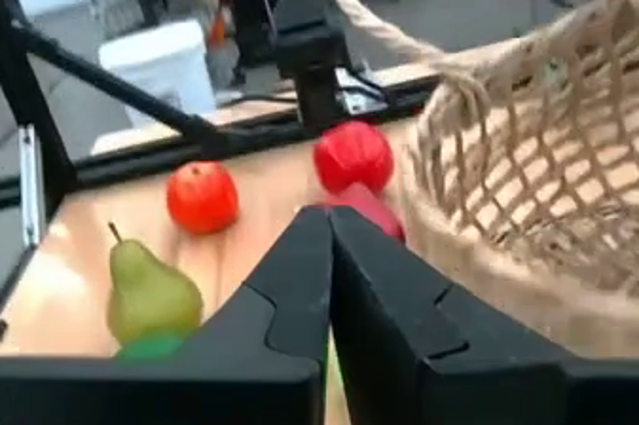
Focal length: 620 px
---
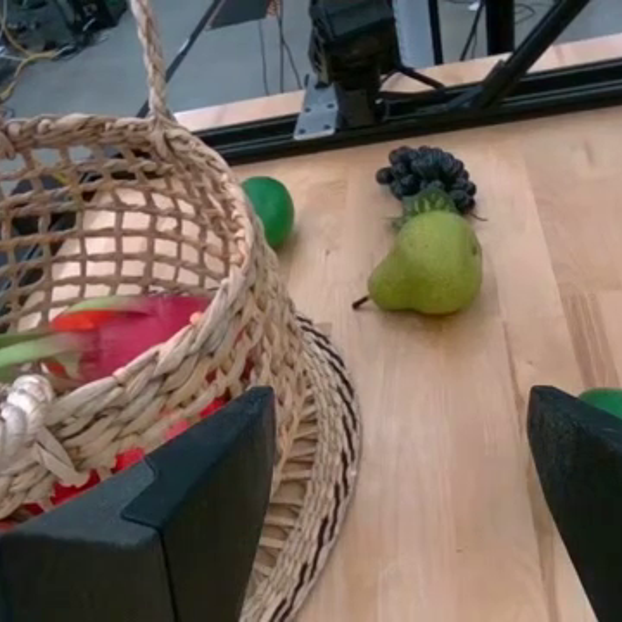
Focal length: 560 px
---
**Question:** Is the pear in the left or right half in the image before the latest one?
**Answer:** left

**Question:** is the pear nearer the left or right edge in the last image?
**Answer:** right

